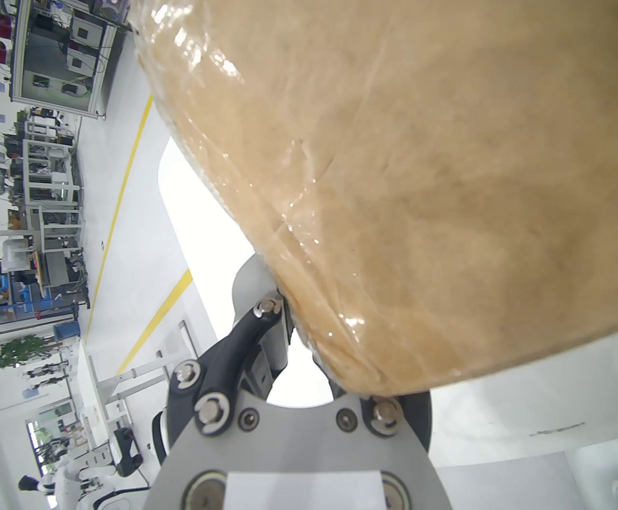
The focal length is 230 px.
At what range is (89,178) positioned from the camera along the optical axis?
10.180 feet

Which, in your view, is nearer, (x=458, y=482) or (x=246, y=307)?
(x=246, y=307)

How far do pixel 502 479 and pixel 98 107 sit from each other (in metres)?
3.854

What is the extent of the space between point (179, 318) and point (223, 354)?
1.989 metres

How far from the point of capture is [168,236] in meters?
1.777

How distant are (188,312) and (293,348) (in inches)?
65.96

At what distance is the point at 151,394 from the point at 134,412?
0.962 m

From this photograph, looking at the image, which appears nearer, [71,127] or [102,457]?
[102,457]

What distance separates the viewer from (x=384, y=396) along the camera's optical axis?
0.064 metres

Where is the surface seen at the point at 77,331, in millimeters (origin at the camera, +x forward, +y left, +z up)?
(4251, 4372, -1442)

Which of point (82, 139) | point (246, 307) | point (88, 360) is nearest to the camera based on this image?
point (246, 307)

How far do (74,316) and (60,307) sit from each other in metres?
0.492

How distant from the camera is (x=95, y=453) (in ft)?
8.532

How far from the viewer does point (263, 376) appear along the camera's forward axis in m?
0.088

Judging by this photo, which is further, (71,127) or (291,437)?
(71,127)

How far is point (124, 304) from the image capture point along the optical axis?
2552 millimetres

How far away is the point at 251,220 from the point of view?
3.03 inches

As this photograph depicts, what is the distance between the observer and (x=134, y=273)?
2.290 m

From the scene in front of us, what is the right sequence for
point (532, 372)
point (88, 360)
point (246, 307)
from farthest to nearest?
point (88, 360)
point (532, 372)
point (246, 307)

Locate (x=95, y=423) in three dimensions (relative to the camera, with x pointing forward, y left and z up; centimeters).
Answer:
(129.1, 125.8, -101.7)

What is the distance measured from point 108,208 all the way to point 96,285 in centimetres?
146.1

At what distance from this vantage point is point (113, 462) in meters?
2.701

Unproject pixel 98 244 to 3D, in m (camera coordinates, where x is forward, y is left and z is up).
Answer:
(3.060, 2.801, 0.184)
